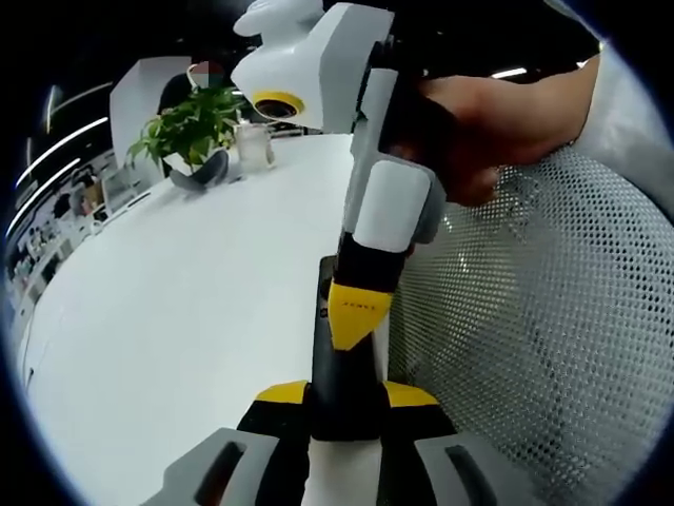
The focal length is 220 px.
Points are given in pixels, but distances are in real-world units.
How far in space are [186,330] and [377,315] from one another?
0.168m

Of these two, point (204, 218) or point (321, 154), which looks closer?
point (204, 218)

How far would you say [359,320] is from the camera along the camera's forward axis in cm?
9.5

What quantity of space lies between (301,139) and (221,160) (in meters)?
0.720

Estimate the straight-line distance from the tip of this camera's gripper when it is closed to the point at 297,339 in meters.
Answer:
0.044

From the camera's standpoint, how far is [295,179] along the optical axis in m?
0.439

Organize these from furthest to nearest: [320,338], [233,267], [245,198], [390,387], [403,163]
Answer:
[245,198] → [233,267] → [320,338] → [390,387] → [403,163]

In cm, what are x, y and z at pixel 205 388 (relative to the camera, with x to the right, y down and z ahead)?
(-10.0, 8.2, 11.6)

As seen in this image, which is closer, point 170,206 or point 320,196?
point 320,196

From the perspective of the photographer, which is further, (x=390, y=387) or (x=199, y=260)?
(x=199, y=260)

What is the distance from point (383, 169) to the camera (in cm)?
6.5

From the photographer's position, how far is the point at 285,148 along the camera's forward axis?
843 mm

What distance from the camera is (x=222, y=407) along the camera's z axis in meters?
0.108

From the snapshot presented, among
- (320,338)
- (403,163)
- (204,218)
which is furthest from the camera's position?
(204,218)

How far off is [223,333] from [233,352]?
0.071 feet

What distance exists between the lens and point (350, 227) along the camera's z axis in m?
0.076

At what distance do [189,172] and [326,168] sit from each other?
40.0 cm

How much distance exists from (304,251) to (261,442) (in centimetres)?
19.9

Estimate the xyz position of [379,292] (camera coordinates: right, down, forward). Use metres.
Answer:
(0.012, 0.009, 0.087)

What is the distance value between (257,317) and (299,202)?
224 mm

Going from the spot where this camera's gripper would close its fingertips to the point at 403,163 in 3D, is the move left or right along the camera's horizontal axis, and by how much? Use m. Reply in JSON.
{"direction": "right", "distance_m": 0.020}

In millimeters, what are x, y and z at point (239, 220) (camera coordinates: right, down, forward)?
(-164, -75, 302)

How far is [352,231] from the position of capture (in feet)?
0.251

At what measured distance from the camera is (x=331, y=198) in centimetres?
34.6

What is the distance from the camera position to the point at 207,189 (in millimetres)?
464

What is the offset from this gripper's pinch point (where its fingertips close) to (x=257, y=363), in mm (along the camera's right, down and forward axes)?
(-61, 14, 12)

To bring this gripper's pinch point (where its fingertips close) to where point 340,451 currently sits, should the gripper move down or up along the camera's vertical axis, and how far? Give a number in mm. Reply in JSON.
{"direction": "down", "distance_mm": 49}
